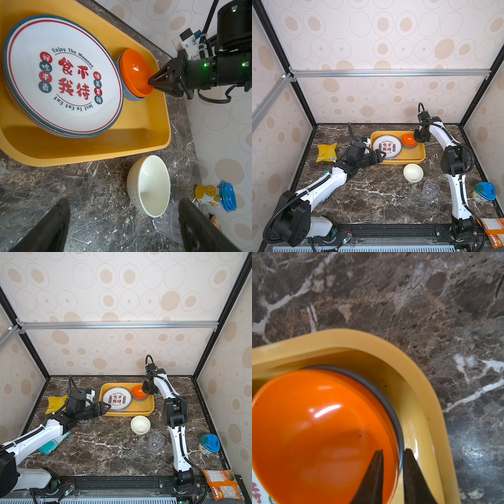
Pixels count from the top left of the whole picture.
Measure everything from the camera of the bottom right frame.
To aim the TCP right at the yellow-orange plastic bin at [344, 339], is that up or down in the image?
Up

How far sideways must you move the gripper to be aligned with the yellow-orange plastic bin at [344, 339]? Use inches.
0.8 inches left

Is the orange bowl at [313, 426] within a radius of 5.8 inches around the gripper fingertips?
Yes

